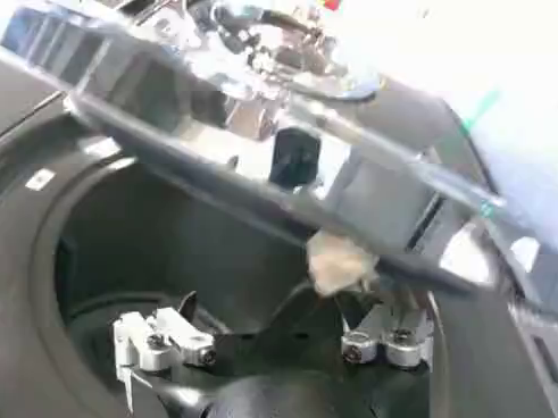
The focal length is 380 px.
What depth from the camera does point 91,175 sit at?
0.409 metres

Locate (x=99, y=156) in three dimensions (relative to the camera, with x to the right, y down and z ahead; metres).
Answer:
(-0.214, -0.063, 0.432)

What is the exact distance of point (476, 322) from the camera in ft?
1.772

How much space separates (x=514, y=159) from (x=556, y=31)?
0.329 m

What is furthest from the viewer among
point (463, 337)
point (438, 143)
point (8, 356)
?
point (438, 143)

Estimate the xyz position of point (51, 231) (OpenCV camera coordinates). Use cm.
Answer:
(-22.7, 2.2, 35.8)

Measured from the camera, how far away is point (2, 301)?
0.305 meters

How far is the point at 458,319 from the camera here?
1.725 ft

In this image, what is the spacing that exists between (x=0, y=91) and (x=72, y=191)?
0.208 m

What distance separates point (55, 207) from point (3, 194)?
5.1 cm

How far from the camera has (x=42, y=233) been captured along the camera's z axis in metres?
0.353

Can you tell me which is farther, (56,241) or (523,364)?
(523,364)

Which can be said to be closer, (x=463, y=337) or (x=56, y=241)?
(x=56, y=241)

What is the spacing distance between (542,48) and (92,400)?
1.173 m

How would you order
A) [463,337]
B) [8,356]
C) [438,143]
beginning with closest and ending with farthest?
[8,356] < [463,337] < [438,143]

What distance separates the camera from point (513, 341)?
542 millimetres

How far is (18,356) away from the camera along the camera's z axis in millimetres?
285

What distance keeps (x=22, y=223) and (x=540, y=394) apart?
64.4 cm

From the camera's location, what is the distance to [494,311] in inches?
22.54

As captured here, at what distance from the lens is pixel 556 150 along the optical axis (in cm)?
80.8

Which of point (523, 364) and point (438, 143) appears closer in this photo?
point (523, 364)

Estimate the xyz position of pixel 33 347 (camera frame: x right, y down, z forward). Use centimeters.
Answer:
(-20.2, 11.4, 29.2)

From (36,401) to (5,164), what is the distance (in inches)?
9.82
